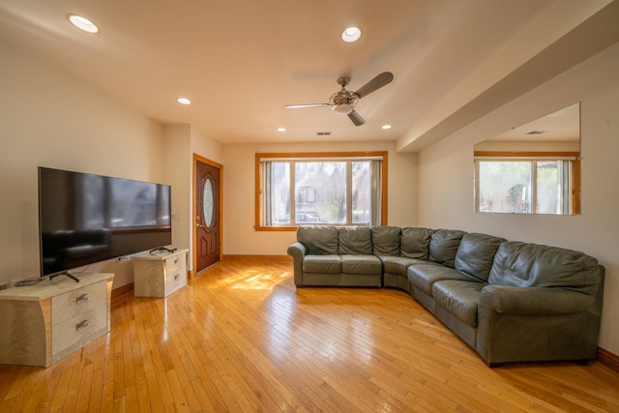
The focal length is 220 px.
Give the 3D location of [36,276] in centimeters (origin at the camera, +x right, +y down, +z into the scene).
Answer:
(-267, 68, 215)

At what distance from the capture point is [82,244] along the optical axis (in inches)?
86.2

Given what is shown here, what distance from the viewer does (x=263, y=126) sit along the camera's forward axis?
12.9 feet

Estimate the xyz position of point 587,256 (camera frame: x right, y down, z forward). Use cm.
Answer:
(218, 39, 173)

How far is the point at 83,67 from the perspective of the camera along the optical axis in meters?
2.27

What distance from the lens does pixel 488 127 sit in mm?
2842

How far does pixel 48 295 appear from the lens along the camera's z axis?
5.70 feet

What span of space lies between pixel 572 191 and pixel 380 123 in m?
2.52

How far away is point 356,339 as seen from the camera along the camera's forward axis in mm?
2105

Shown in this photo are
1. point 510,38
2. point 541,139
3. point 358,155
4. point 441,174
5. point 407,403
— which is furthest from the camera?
point 358,155

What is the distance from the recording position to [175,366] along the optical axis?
5.76ft

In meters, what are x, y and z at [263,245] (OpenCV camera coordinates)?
(-1.06, 0.89, 5.06)

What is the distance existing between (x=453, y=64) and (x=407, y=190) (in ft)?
9.83

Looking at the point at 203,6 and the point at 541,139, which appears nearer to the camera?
the point at 203,6

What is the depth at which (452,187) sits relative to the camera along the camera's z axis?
362cm

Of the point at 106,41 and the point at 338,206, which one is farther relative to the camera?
the point at 338,206

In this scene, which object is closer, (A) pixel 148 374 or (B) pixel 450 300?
(A) pixel 148 374

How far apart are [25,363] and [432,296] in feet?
12.2

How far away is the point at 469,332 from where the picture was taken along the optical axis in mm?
1968

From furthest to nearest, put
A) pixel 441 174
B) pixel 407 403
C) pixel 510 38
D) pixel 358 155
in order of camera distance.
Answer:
pixel 358 155 → pixel 441 174 → pixel 510 38 → pixel 407 403

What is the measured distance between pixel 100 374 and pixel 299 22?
3.10 metres

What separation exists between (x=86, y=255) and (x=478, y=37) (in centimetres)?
413

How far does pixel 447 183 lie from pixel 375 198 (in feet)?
4.84
